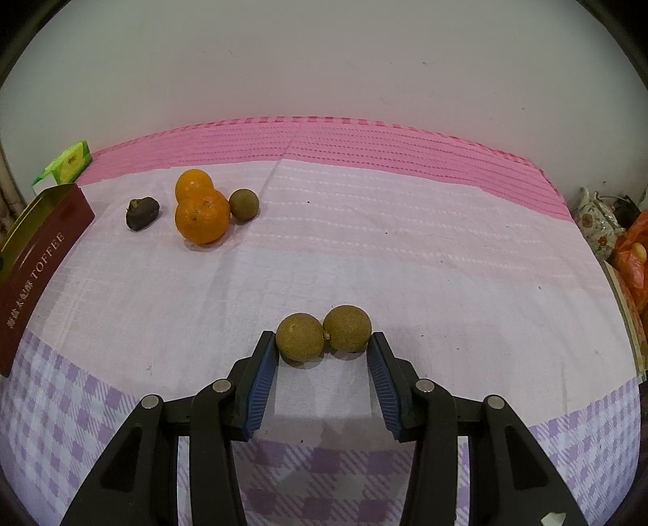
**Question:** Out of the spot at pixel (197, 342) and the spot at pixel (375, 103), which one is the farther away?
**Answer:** the spot at pixel (375, 103)

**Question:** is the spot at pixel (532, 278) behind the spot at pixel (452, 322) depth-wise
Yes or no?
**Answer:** yes

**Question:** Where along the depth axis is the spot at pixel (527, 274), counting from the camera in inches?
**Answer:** 6.4 inches

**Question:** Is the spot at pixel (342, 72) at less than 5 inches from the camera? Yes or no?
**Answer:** no

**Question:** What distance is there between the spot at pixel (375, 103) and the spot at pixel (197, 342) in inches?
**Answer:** 15.1 inches

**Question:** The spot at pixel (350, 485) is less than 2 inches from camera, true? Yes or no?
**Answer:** no

